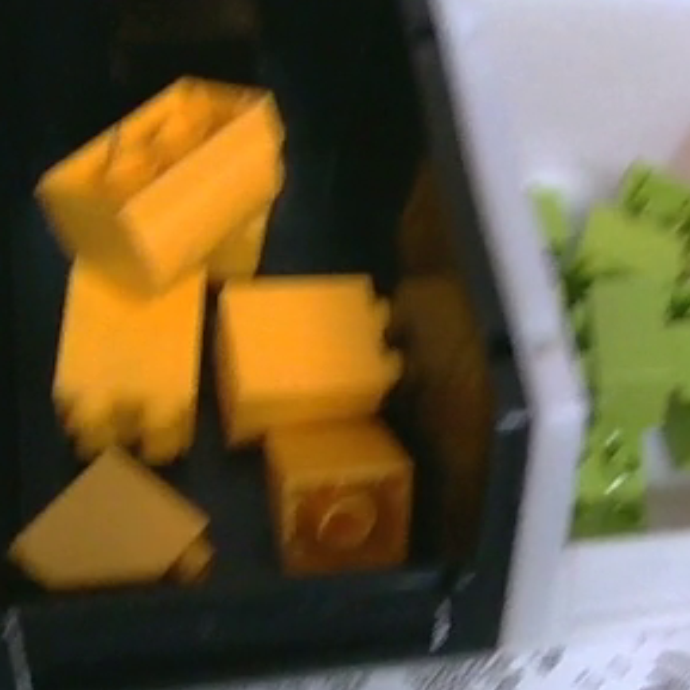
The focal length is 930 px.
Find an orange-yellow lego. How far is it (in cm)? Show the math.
Pixel: (185, 177)
Edge pixels: (91, 261), (280, 131)
Size in the image = √((280 - 91)² + (261 - 131)²) = 229 px
Physical size ≈ 5.4 cm
Distance = focal length · physical size / size in the image = 930 · 5.4 / 229 = 21.9 cm
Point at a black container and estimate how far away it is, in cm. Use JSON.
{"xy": [53, 17], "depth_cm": 22.7}
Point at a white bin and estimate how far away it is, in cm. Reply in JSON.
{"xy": [583, 70], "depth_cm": 27.6}
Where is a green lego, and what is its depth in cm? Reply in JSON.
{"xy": [610, 478], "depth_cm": 26.9}
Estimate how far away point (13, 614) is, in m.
0.18
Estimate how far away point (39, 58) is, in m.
0.24
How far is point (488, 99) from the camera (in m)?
0.23
